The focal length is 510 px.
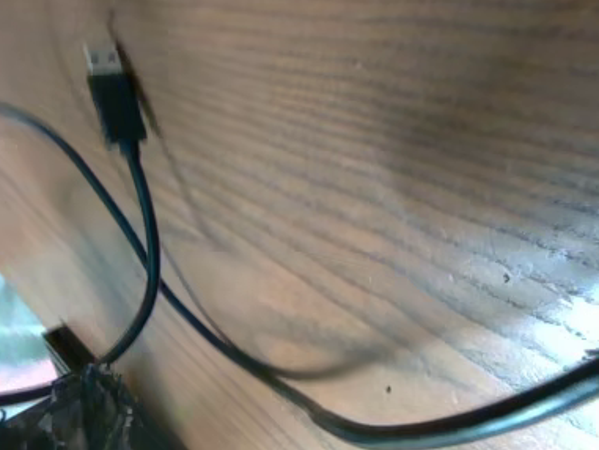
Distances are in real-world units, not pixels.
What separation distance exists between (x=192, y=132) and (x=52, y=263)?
0.332m

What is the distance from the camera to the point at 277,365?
19.7 centimetres

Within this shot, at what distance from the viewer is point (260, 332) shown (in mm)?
199

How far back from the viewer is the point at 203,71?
0.164 meters

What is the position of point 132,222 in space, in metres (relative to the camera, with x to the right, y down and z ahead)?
(-0.081, -0.001, 0.264)

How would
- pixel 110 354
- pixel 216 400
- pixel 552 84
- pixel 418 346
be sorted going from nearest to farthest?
pixel 552 84, pixel 418 346, pixel 216 400, pixel 110 354

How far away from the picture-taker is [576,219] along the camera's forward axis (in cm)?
8.5

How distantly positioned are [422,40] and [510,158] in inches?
1.13

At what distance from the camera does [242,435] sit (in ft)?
0.844

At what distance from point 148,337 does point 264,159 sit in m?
0.201

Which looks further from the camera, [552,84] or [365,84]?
[365,84]

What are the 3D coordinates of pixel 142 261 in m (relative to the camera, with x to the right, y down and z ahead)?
(-0.080, 0.019, 0.277)

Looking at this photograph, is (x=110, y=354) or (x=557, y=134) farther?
(x=110, y=354)

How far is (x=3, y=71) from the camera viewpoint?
0.346 meters

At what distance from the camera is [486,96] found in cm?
9.1

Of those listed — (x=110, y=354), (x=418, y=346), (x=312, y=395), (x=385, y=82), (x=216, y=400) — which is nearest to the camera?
(x=385, y=82)

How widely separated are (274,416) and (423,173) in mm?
147

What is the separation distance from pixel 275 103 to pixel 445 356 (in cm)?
8.0

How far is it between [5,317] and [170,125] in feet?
2.719

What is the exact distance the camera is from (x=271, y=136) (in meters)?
0.148

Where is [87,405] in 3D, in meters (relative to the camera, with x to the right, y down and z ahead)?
(-0.034, 0.029, 0.087)

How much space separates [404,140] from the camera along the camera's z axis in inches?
4.33

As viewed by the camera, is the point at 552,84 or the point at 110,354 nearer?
the point at 552,84
